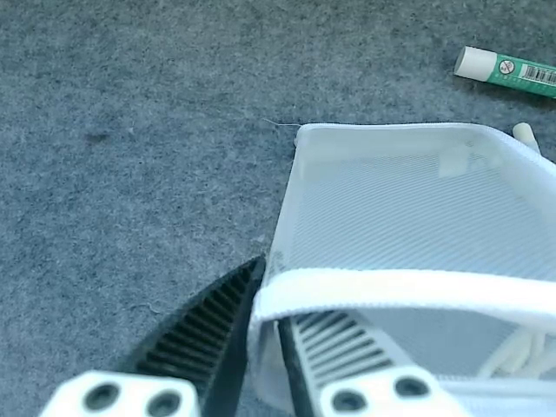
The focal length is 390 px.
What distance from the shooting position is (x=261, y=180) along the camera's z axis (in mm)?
292

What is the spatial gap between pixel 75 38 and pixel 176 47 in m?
0.09

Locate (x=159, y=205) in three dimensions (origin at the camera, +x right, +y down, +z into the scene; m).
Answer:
(-0.090, -0.003, 0.294)

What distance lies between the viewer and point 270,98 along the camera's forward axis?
0.30 m

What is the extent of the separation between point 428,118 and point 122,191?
0.770ft

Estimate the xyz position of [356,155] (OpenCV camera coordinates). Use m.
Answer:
(0.055, -0.039, 0.277)

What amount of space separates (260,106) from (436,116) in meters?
0.13

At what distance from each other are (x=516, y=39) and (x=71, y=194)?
0.35 m

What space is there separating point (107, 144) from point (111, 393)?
263 millimetres

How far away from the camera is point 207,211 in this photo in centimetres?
29.1

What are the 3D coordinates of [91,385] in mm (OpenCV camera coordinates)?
(-36, 34, 76)

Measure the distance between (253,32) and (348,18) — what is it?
75mm

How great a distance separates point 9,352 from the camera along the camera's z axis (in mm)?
286

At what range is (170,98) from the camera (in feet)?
1.00

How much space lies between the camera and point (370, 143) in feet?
0.91

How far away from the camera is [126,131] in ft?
1.00

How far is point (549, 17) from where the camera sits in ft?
0.96

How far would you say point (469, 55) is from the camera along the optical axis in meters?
0.28

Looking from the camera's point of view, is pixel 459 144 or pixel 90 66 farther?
pixel 90 66
